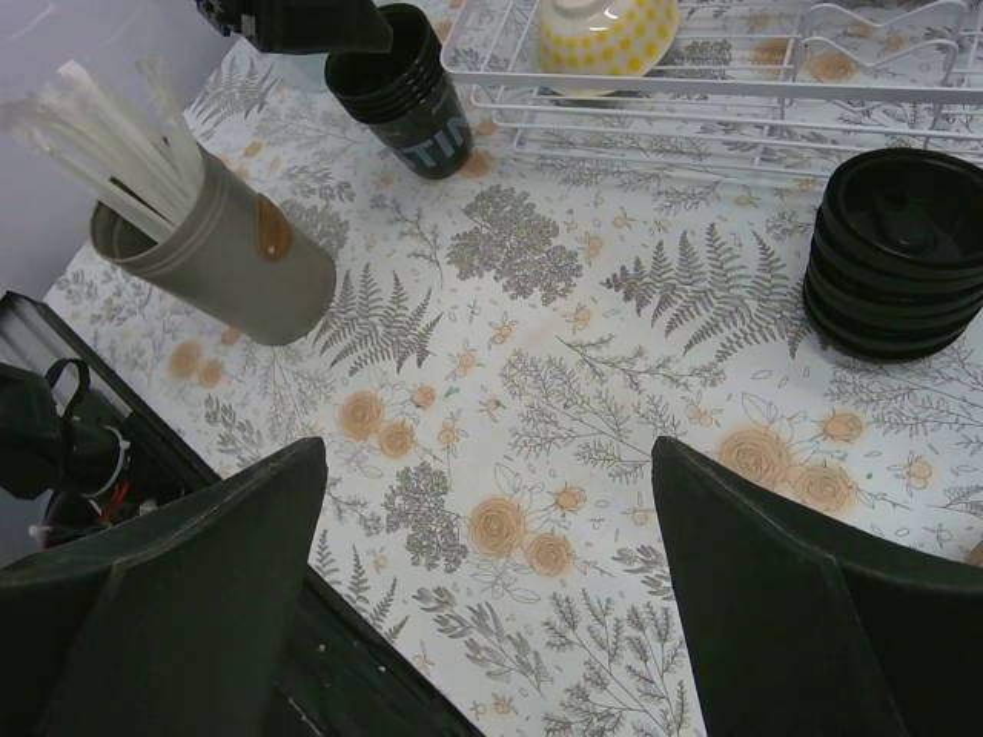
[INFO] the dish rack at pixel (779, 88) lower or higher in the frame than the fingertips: higher
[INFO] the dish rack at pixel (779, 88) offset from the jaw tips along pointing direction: 11.0 in
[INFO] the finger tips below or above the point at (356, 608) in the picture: above
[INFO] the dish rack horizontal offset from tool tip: right: 6.8 in
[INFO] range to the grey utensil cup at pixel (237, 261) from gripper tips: 14.2 in
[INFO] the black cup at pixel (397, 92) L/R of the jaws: left
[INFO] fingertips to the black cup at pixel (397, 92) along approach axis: 13.8 in
